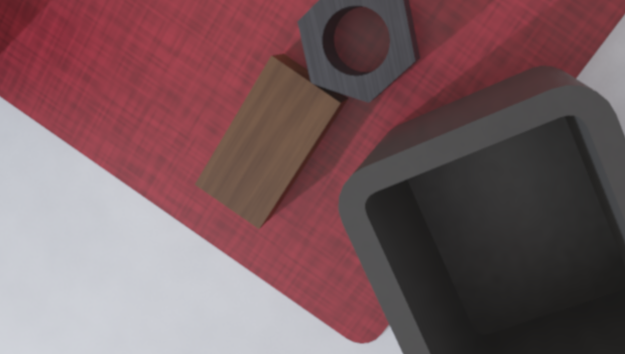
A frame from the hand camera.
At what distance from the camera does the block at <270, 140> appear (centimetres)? 25.5 cm
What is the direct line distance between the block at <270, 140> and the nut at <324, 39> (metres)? 0.043 m
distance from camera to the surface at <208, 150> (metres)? 0.280 m
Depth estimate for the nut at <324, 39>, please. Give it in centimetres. 24.0 cm
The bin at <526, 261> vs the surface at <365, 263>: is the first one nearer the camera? no
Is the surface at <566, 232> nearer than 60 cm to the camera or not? yes
